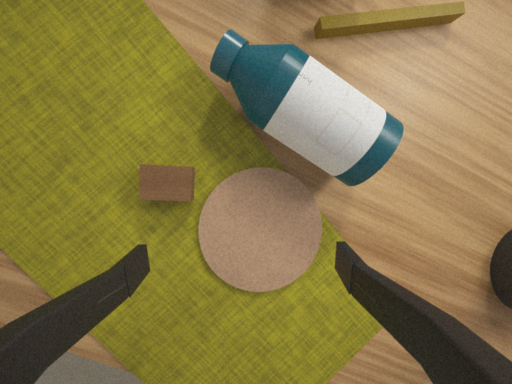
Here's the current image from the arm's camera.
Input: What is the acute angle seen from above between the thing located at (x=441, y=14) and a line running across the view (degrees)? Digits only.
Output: 11
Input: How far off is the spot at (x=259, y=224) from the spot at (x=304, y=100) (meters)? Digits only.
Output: 0.10
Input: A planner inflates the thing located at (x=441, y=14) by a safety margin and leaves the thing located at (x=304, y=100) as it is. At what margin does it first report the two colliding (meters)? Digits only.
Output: 0.04
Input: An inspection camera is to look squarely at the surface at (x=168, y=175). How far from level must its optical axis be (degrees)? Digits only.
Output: 90
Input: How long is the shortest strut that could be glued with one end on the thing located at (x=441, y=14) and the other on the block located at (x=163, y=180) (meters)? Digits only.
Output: 0.15
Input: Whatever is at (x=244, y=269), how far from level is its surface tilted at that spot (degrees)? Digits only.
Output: 0
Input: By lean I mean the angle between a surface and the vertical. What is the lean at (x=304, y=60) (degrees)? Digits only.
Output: 60
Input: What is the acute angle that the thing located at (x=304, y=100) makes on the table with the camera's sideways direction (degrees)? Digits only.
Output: 32
